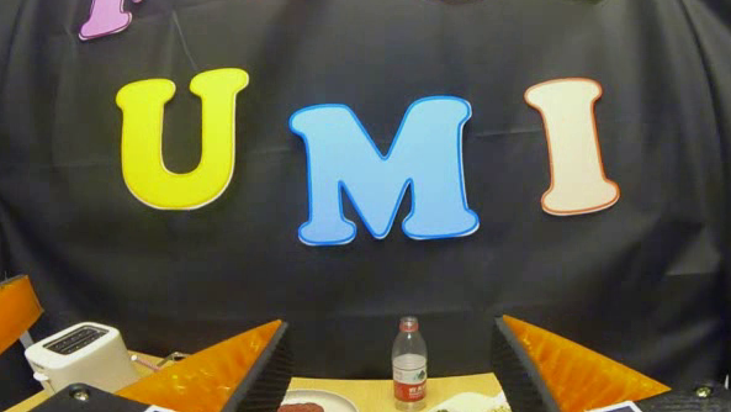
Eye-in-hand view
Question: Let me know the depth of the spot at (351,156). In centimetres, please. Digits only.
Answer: 73.9

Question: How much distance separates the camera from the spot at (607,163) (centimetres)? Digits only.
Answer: 67.9

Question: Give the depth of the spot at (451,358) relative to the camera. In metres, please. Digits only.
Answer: 0.758

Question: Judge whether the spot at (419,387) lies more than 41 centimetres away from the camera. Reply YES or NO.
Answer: YES

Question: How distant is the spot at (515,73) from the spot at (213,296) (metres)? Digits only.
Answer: 0.798

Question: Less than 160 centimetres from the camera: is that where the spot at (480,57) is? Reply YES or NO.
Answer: YES

